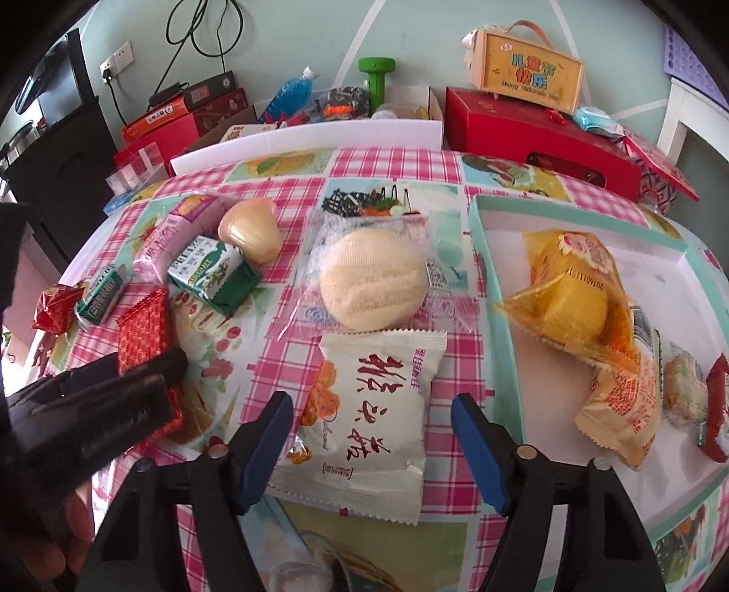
Distance of the surface at (136, 300) from the lens? In centimeters, please. Answer in JSON.
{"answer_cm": 18.9}
Compared with the surface at (574, 284), is the surface at (327, 337) farther from the camera? Answer in JSON.
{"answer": true}
Which is farther out, the surface at (461, 104) or the surface at (531, 424)? Answer in JSON.
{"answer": "surface at (461, 104)"}
